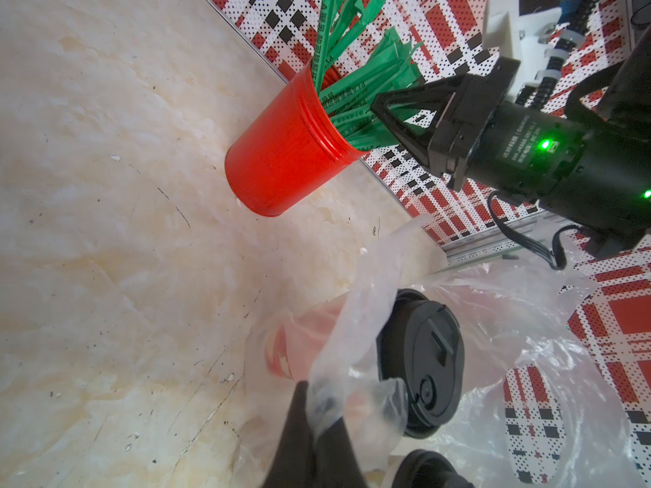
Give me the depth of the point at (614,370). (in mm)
573 mm
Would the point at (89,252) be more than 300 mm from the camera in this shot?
no
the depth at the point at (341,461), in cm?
6 cm
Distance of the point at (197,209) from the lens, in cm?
29 cm
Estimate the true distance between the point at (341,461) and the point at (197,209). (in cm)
28 cm
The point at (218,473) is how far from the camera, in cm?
23 cm
